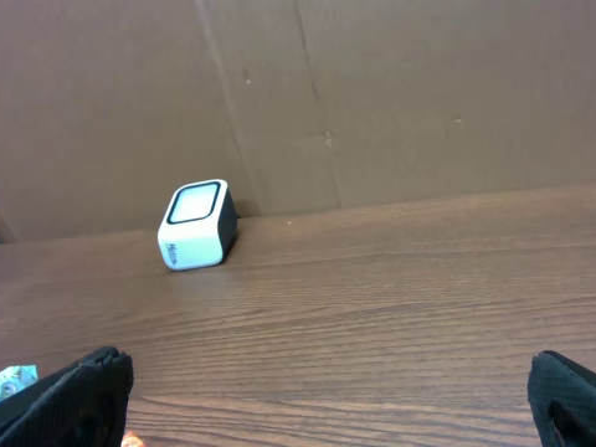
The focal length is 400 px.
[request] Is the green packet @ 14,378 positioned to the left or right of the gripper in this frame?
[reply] The green packet @ 14,378? left.
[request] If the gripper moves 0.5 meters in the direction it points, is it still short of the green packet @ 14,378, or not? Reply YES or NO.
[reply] NO
